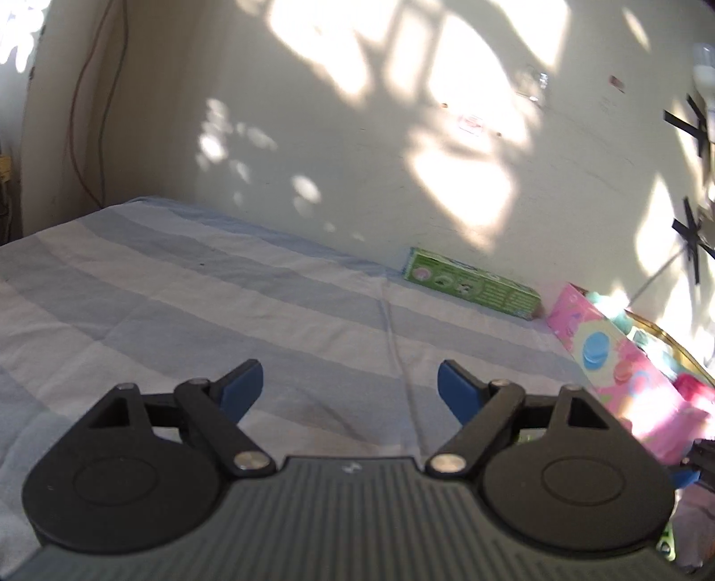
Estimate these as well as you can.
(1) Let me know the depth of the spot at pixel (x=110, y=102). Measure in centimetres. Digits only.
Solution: 36.3
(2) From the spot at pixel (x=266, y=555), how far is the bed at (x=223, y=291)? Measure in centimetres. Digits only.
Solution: 24.7
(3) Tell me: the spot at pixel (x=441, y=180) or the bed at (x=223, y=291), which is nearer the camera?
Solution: bed at (x=223, y=291)
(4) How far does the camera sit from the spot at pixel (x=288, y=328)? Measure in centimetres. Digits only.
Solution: 24.5
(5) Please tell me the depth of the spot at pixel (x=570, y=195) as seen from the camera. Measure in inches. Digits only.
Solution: 14.9
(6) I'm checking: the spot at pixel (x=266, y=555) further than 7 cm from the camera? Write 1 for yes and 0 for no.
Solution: 0
